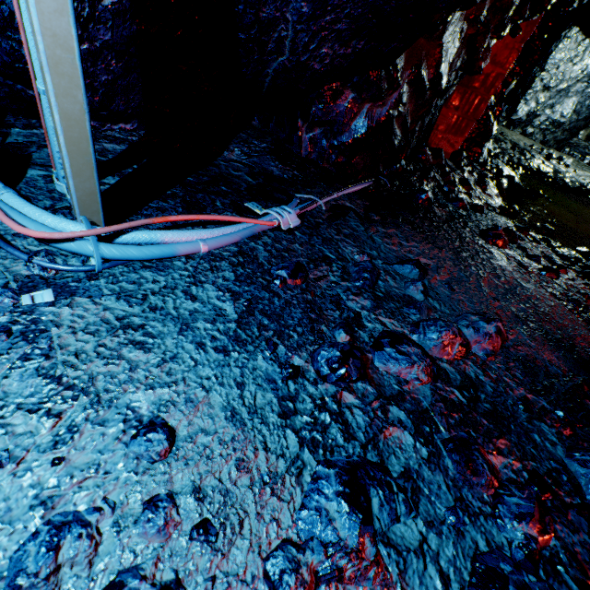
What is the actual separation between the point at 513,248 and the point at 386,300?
2338 millimetres

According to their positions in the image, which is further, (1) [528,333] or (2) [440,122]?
(2) [440,122]

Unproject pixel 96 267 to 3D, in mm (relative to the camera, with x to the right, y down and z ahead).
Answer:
(-906, -124, 1345)

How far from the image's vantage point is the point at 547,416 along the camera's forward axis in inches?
60.9

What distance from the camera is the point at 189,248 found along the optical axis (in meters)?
1.58

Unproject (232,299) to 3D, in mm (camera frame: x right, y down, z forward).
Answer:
(-311, 21, 1477)

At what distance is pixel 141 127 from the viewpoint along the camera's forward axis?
8.07 feet

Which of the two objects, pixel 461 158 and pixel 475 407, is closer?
pixel 475 407

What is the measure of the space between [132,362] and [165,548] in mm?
598

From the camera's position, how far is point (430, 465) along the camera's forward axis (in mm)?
1171

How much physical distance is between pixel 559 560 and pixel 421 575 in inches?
22.0

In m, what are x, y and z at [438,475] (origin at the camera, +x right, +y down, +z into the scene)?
(0.56, 0.70, 1.15)

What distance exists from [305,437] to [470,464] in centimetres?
70

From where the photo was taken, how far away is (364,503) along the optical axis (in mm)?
965

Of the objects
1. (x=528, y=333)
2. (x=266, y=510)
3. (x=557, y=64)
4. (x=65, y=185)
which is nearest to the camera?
(x=266, y=510)

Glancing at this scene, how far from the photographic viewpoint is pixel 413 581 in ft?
2.93

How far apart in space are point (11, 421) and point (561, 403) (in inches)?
97.4

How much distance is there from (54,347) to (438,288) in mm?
2231

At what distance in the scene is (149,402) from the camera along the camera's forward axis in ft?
3.40

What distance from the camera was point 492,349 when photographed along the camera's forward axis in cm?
175

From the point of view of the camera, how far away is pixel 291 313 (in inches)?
60.4

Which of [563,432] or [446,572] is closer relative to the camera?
[446,572]

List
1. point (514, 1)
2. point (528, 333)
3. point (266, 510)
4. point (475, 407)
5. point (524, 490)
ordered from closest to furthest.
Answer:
point (266, 510), point (524, 490), point (475, 407), point (528, 333), point (514, 1)
